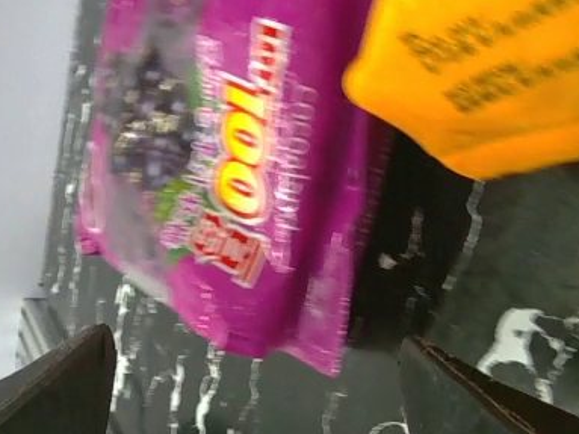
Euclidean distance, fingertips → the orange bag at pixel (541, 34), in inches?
It measures 3.6 in.
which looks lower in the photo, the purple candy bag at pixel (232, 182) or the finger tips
The finger tips are lower in the photo.
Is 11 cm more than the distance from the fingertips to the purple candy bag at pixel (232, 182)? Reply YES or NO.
YES
